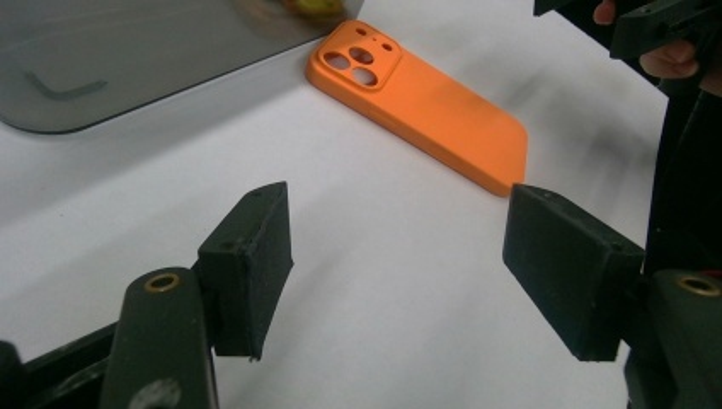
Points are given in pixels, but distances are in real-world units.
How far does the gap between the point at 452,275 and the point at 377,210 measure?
0.162 ft

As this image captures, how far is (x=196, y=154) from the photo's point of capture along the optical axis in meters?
0.167

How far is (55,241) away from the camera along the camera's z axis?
12.7 centimetres

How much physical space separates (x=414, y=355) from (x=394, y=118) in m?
0.129

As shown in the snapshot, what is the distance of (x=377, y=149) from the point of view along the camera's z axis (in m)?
0.213

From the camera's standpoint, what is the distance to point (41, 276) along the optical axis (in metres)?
0.120

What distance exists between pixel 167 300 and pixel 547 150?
28.8 cm

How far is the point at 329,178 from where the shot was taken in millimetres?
188

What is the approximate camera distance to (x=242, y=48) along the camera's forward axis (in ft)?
0.673

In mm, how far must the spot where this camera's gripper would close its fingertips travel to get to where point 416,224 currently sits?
85

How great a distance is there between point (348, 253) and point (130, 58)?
0.141 meters

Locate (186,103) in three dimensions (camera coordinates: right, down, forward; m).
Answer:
(-0.085, -0.050, 0.179)

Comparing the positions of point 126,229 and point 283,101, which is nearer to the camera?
point 126,229

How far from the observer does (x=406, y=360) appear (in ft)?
0.499

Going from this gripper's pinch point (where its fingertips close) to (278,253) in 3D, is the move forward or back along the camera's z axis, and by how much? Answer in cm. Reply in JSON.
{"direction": "back", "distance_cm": 2.1}

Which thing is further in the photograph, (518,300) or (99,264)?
(518,300)

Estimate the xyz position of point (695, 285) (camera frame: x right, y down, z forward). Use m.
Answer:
(0.062, 0.015, 0.068)

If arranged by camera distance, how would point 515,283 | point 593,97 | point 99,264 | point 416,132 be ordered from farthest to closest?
1. point 593,97
2. point 416,132
3. point 515,283
4. point 99,264

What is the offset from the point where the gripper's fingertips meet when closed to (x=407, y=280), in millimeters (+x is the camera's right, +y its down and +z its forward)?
(12, 33, 62)

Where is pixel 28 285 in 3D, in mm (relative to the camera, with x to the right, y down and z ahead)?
(-107, 26, 118)

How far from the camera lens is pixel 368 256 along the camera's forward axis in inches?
6.79

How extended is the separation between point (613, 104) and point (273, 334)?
0.408 metres

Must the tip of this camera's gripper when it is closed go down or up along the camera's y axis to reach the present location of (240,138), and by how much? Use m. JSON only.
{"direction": "up", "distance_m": 0.034}

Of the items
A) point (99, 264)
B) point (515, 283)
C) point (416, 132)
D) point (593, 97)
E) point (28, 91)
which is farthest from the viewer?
point (593, 97)

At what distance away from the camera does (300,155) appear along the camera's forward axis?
0.189 meters

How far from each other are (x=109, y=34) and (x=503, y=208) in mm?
233

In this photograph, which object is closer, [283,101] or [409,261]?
[409,261]
